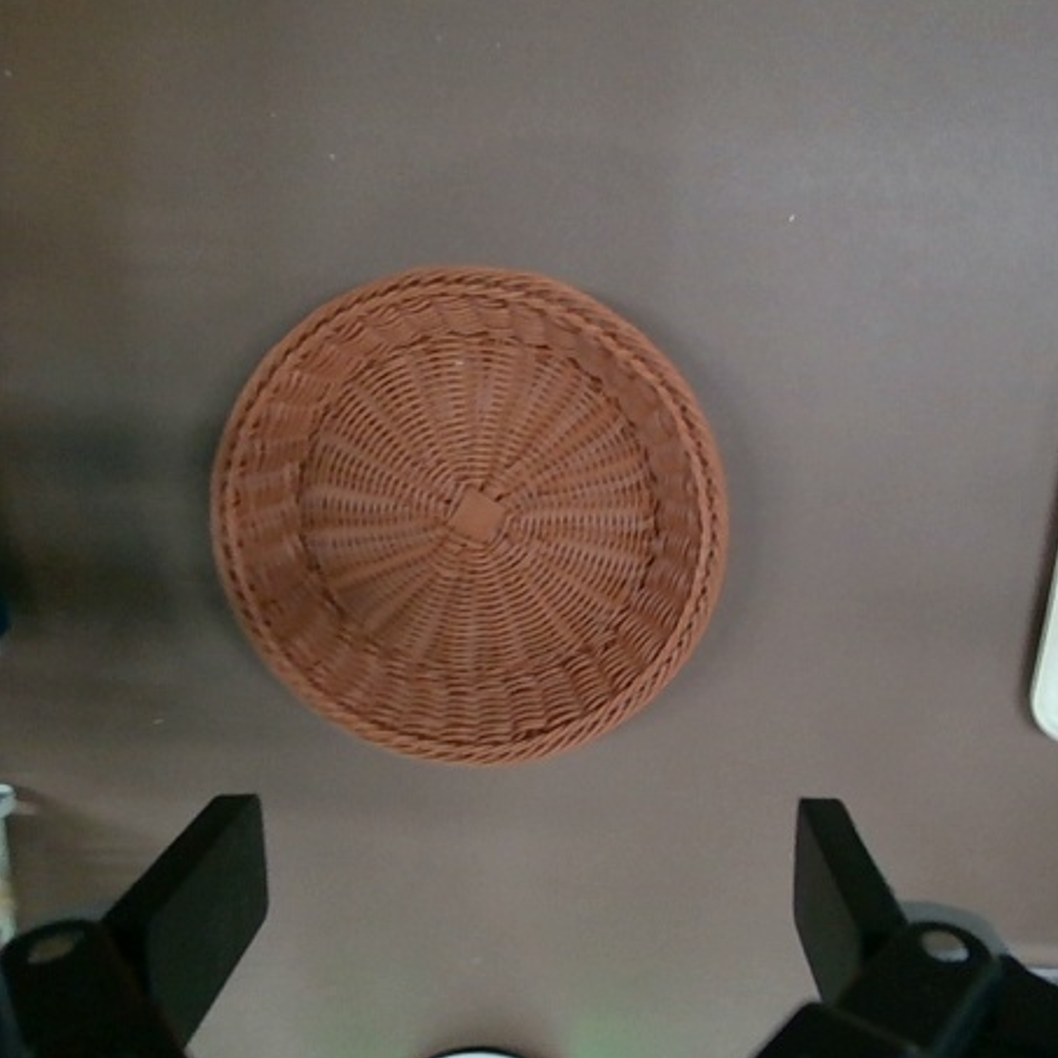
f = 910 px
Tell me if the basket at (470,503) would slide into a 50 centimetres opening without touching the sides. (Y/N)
Y
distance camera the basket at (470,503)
55.1 centimetres.
